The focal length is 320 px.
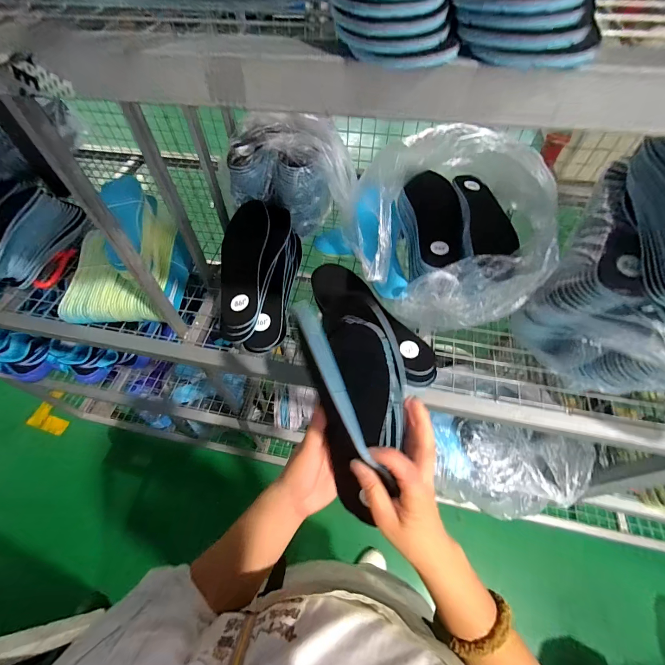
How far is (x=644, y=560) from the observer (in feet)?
3.614

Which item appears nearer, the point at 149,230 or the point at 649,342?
the point at 649,342

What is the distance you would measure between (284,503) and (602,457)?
1.957 feet

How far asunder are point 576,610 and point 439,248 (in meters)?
1.319

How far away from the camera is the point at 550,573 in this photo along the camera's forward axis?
3.640 feet

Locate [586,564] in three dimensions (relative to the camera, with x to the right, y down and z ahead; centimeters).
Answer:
(83.4, 76.8, 109.9)

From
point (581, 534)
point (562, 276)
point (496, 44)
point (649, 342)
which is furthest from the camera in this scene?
point (581, 534)

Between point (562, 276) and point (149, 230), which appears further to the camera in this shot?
point (149, 230)

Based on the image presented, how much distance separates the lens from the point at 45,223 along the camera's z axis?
0.575 m

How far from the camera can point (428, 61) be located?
155mm

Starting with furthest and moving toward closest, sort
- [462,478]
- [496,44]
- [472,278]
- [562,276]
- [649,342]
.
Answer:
[462,478] > [472,278] > [562,276] > [649,342] > [496,44]

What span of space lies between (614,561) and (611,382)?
1.114 metres

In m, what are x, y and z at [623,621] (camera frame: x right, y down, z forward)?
(0.901, 0.901, 1.036)

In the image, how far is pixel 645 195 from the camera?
374mm

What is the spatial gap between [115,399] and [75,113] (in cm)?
71.4

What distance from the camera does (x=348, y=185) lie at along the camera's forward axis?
1.932ft

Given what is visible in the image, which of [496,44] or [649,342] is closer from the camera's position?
[496,44]

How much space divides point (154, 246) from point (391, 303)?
38.4 centimetres

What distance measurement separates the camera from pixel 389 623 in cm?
25.8

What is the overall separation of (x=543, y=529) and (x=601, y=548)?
0.542ft

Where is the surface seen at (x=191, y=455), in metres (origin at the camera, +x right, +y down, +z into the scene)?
(-0.555, 0.481, 1.217)

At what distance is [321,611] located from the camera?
252 mm

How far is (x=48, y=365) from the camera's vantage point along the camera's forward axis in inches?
31.64
